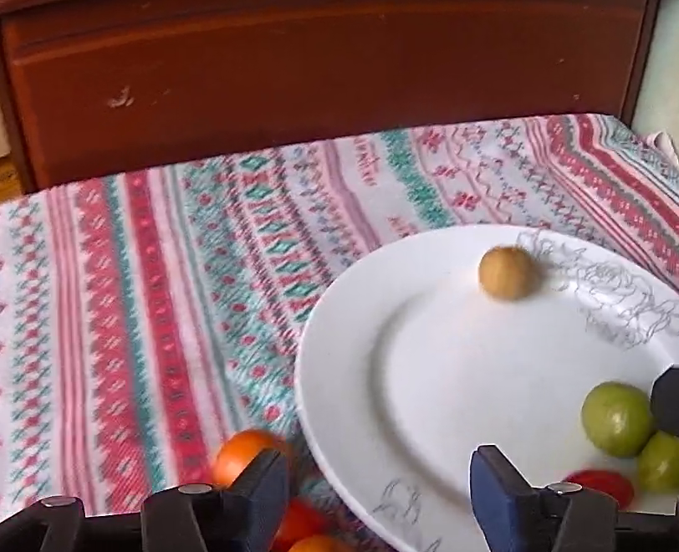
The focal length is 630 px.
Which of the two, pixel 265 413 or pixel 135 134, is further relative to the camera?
pixel 135 134

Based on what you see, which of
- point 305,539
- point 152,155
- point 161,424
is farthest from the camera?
point 152,155

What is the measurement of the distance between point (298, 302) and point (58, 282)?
5.29 inches

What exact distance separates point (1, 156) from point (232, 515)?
451 millimetres

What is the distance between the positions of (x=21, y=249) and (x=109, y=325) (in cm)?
8.3

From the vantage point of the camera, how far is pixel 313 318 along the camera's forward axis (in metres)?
0.27

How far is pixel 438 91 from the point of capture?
393 mm

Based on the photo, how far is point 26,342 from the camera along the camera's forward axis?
28.2 cm

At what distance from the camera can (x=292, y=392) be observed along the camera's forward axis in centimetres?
25.8

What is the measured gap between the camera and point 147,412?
25.0 centimetres

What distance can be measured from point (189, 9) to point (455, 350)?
0.23 meters

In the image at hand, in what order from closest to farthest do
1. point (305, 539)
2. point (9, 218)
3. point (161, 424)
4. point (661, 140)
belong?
point (305, 539) → point (161, 424) → point (9, 218) → point (661, 140)

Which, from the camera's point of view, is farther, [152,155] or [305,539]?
[152,155]

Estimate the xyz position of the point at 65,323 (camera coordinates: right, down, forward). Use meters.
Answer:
(-0.138, 0.022, 0.292)

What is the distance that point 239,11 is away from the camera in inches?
12.67

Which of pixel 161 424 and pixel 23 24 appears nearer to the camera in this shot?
pixel 161 424

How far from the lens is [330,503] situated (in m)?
0.22

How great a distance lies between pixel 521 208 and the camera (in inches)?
14.58

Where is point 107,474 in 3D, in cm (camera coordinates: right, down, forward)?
(-9.3, 7.7, 22.6)

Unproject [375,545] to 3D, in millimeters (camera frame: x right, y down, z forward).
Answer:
(12, 95, 207)

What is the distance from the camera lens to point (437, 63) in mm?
380

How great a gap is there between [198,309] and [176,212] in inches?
3.14

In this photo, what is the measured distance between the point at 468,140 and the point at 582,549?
1.176 feet
